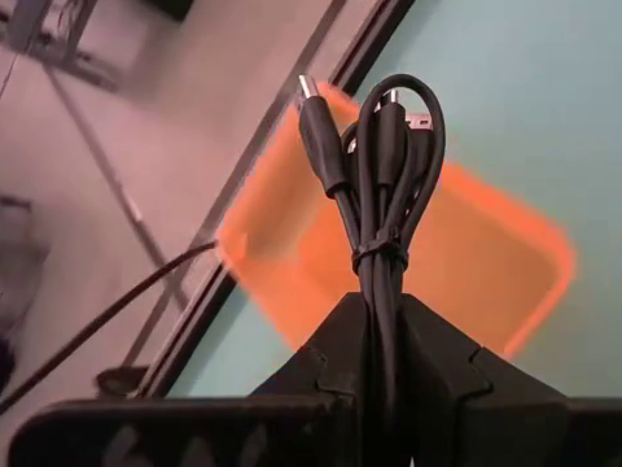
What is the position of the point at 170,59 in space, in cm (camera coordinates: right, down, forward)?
(-72.6, -90.5, 223.4)

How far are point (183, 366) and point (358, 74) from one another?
299 millimetres

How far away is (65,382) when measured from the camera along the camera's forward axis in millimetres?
2269

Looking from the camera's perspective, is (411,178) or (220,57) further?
(220,57)

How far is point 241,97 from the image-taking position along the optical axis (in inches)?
71.28

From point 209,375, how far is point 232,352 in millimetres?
36

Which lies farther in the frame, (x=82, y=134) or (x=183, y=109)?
(x=82, y=134)

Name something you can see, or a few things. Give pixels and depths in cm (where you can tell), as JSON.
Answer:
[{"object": "orange tray", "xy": [493, 260], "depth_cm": 23.4}, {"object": "black cable", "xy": [380, 195]}]

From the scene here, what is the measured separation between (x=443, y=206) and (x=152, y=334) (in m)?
1.863

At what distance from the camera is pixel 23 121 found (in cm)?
336.4

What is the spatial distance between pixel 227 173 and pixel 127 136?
0.926 metres

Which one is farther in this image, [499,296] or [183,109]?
[183,109]

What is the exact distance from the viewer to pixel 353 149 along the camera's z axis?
0.129 meters

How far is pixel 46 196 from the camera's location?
9.500 ft

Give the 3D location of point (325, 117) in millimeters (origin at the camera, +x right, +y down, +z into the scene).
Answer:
(5, -36, 132)

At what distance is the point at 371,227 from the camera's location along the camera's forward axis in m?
0.106

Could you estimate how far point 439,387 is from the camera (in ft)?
0.224

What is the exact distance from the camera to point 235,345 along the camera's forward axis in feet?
1.174
